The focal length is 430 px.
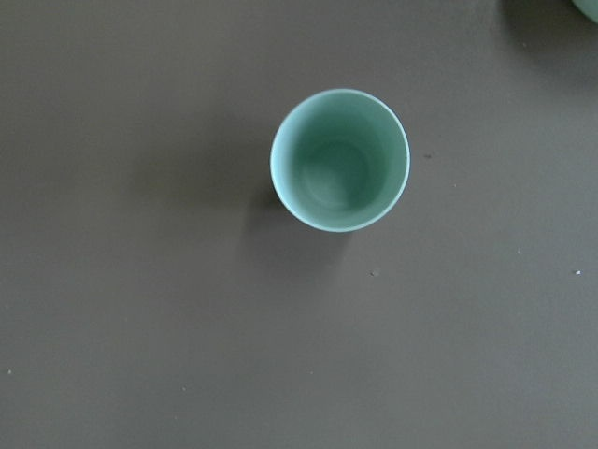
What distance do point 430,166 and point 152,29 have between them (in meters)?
0.231

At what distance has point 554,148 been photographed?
1.006 ft

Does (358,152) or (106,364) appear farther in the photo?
(106,364)

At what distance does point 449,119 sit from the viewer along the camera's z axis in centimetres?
31.1

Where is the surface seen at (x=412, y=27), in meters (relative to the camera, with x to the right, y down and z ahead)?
(0.081, -0.141, 0.311)

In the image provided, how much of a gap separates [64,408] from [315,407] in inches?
7.86

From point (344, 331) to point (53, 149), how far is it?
10.37 inches

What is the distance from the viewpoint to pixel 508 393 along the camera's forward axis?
31.6 cm

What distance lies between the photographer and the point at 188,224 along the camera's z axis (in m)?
0.329

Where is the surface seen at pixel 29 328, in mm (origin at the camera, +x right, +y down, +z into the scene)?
(-214, 84, 341)

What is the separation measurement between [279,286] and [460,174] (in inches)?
6.13

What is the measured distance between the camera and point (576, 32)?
302mm

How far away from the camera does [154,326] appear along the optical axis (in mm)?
334

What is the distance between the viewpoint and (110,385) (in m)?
0.338

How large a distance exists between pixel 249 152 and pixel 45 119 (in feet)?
0.530

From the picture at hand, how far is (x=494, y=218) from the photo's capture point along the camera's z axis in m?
0.312

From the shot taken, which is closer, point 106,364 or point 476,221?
point 476,221

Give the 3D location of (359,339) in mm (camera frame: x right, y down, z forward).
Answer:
(44, 87, 322)

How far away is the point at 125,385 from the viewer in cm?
33.7

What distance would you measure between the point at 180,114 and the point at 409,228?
19.1 centimetres
